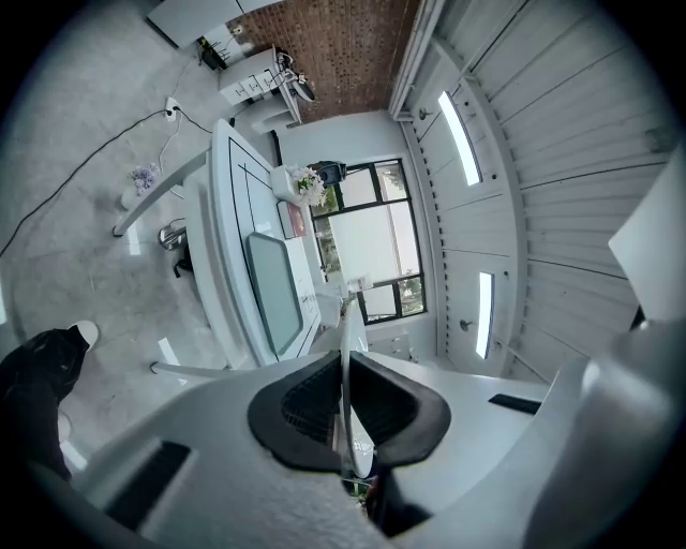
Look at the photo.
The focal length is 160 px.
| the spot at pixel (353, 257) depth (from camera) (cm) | 346.5 |
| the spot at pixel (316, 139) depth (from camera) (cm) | 279.5 |
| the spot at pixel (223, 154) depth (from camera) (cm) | 29.8 |
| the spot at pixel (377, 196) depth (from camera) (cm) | 323.1 |
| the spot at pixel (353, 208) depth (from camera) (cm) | 326.0 |
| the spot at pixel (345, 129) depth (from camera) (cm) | 274.2 |
